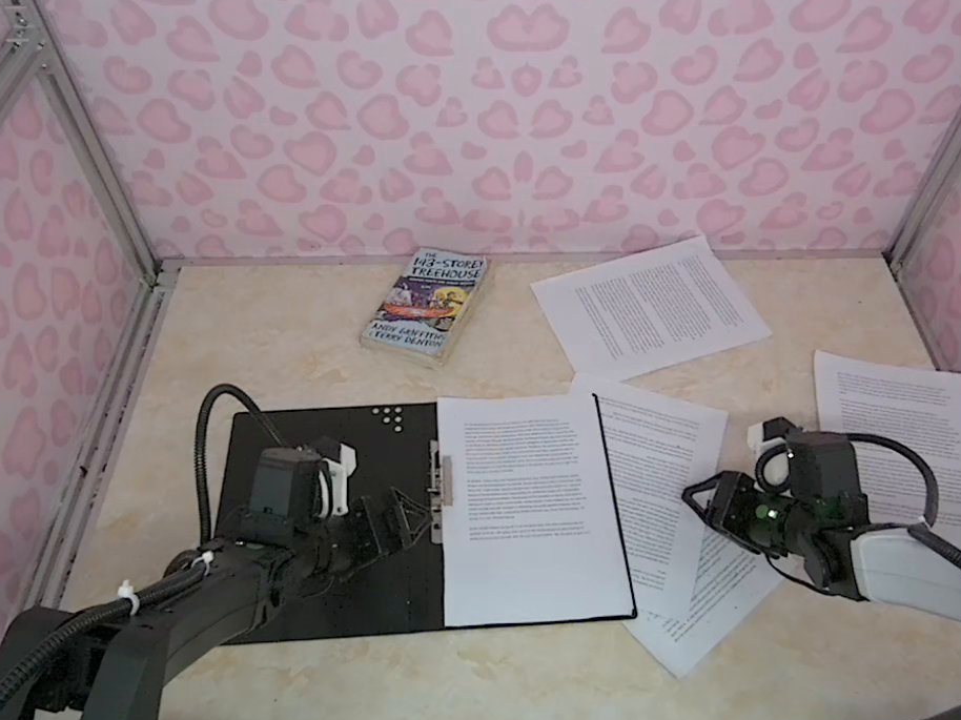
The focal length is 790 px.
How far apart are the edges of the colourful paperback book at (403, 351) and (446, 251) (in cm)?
18.6
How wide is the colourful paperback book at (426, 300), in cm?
14.0
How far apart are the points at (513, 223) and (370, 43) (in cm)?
35.6
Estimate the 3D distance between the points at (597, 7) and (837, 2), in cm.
29.0
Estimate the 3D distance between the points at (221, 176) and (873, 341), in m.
0.976
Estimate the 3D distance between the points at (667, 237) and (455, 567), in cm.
62.2
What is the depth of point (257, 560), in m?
0.651
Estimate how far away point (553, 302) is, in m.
1.185
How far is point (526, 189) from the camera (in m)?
1.175
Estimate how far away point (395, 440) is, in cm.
103.2
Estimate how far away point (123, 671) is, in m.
0.448
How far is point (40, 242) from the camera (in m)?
1.008
